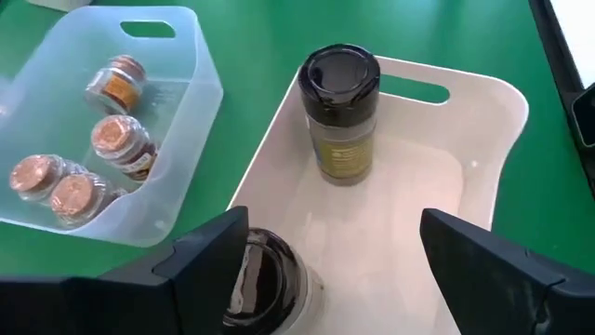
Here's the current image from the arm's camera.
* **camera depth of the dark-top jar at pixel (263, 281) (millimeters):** 117
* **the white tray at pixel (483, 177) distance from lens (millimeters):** 199
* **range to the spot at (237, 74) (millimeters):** 318
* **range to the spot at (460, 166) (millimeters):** 236
